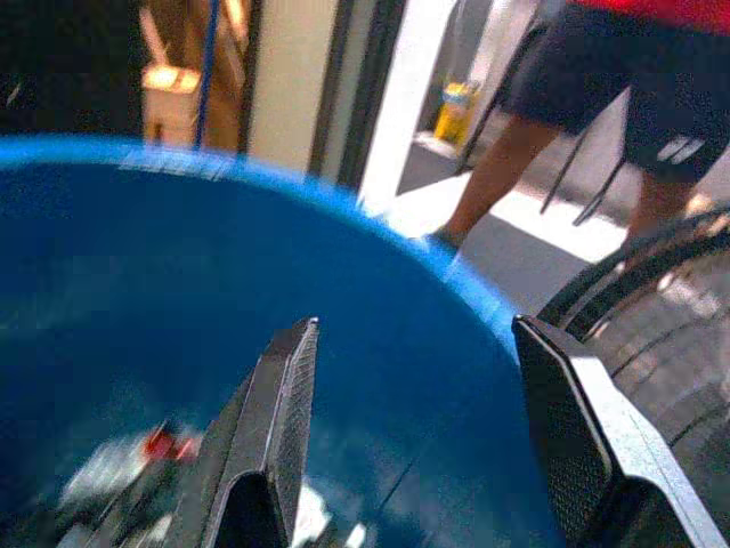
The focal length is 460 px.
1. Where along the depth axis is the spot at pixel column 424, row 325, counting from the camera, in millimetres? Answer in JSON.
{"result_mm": 229}
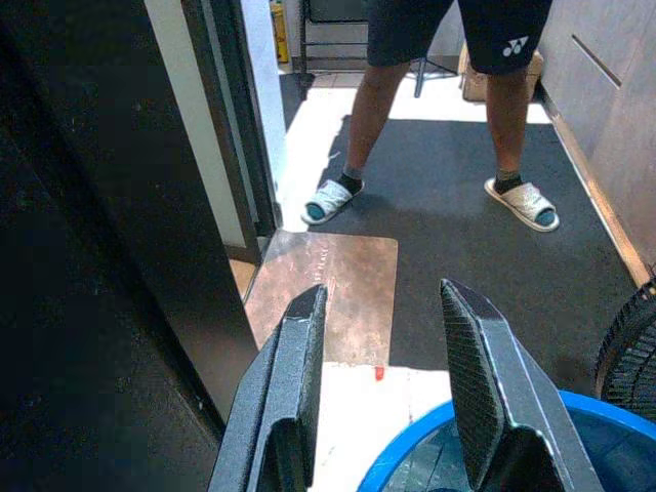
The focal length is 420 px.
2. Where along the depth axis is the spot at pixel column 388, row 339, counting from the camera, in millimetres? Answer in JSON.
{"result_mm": 963}
